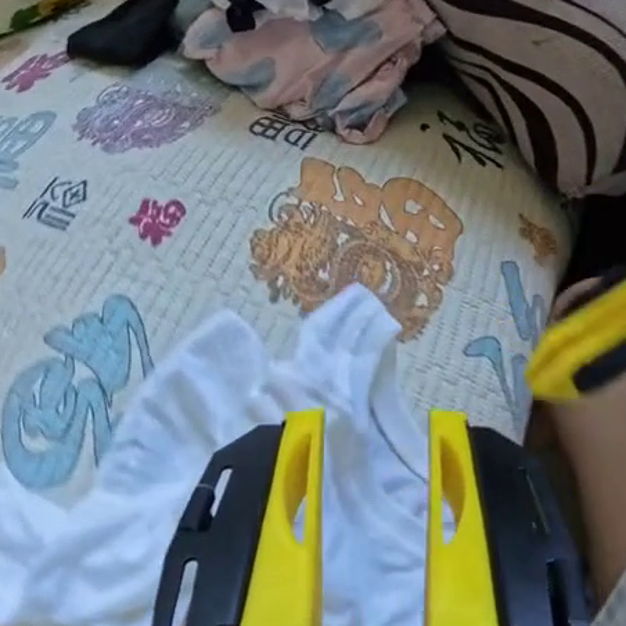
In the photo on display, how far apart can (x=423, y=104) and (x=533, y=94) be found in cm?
18.0

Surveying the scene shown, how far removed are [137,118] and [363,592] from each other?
604mm

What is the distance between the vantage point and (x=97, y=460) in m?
0.29

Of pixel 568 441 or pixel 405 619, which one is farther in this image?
pixel 568 441

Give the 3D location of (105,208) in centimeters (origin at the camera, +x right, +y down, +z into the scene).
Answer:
(-23.1, -12.4, 40.9)

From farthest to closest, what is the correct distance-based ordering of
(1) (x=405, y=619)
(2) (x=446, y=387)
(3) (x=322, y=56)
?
(3) (x=322, y=56)
(2) (x=446, y=387)
(1) (x=405, y=619)

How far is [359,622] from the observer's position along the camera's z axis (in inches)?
9.87

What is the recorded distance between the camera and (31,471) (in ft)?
0.93

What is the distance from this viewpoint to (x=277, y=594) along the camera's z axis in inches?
2.37

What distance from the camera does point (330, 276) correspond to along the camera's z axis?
385 mm

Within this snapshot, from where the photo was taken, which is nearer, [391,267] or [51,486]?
[51,486]

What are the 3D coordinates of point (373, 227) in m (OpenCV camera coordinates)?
(0.062, -0.093, 0.417)

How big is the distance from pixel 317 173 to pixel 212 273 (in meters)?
0.17

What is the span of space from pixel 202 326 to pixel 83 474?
16.5 cm

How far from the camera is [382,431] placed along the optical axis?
318mm

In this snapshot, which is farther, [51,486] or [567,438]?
[567,438]

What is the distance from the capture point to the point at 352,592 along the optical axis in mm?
261

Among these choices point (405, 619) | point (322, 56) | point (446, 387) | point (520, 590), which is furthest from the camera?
point (322, 56)

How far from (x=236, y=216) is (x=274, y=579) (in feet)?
1.27

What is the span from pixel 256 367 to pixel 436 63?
52.1 centimetres

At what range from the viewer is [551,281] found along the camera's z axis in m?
0.42

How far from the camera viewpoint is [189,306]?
362mm

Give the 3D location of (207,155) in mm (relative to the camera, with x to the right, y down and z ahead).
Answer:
(-128, -189, 450)
